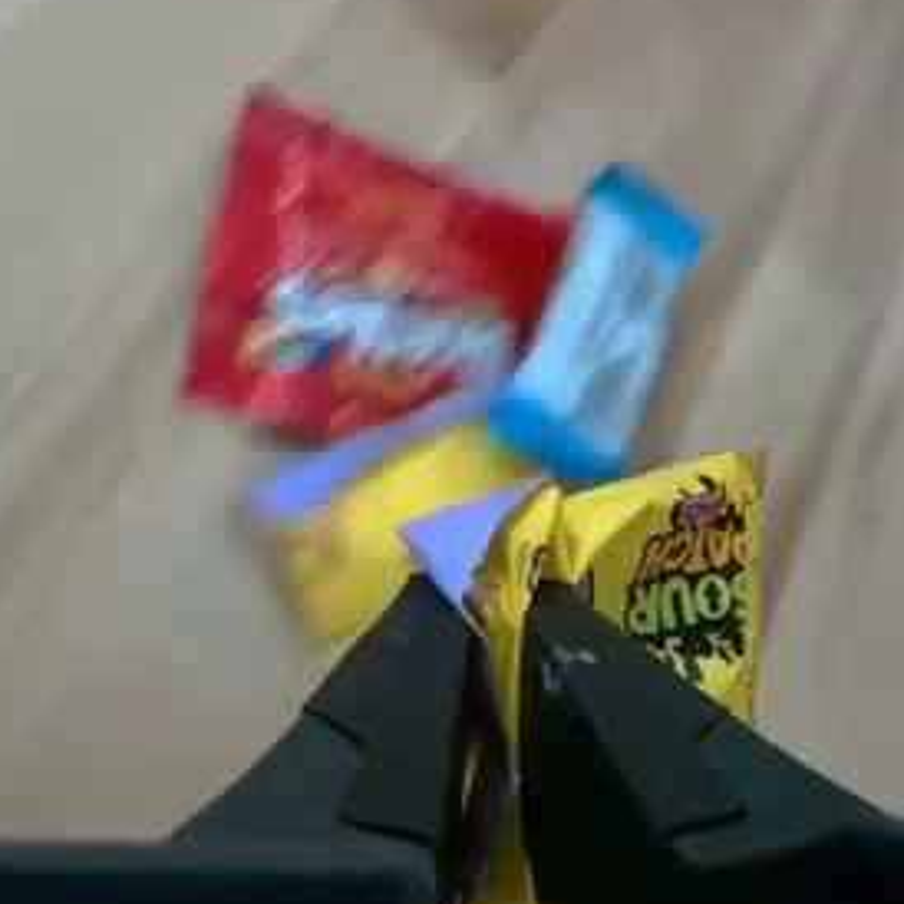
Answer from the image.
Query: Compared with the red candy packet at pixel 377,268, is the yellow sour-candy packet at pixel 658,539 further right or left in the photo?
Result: right
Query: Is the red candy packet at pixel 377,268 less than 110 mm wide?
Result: yes
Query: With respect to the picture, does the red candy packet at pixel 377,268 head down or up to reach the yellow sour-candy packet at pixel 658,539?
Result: down
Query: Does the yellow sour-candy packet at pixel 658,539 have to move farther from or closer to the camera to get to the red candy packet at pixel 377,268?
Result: farther
